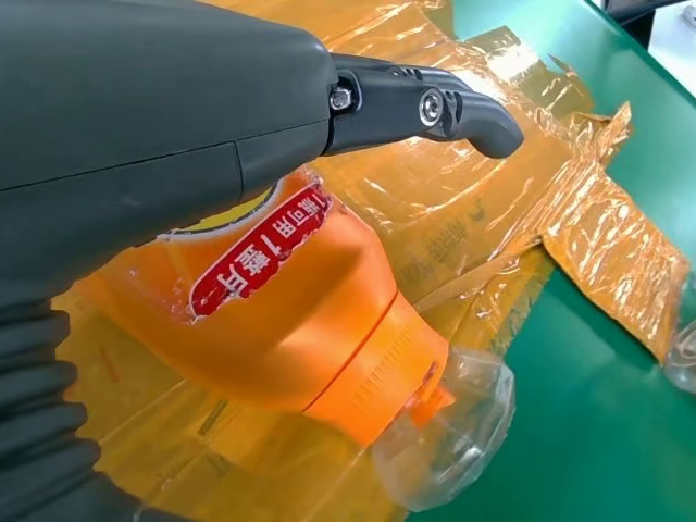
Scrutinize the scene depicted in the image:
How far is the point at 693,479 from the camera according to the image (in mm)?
222

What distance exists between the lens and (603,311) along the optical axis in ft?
0.829

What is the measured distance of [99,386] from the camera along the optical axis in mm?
151

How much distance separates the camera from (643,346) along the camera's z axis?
0.828ft

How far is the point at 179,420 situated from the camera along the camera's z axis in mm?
154

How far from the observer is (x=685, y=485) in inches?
8.59

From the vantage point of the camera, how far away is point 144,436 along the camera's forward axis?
149mm

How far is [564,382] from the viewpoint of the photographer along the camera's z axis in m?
0.220
